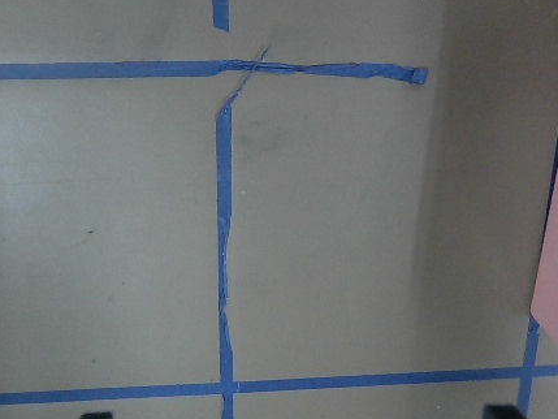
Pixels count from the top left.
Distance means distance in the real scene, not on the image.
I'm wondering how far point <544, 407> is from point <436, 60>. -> 29.0 centimeters
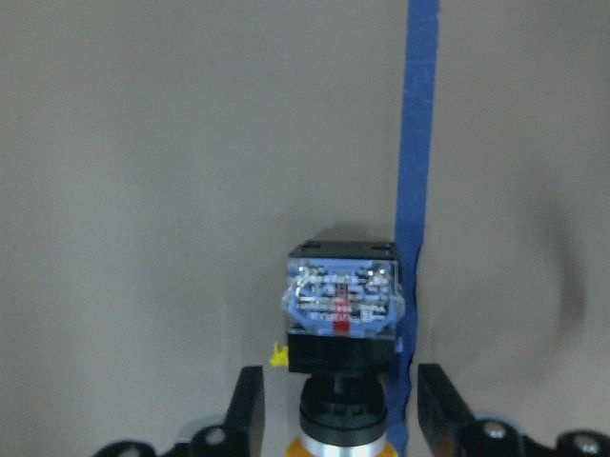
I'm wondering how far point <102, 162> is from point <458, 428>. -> 15.3 centimeters
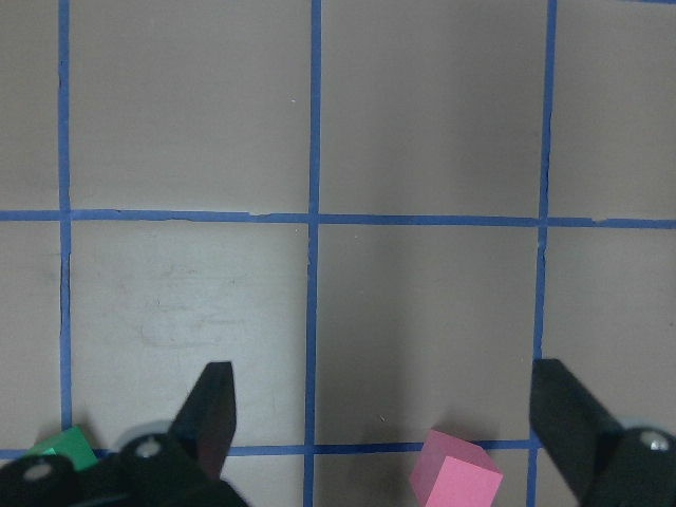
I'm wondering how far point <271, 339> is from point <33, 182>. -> 27.2 centimeters
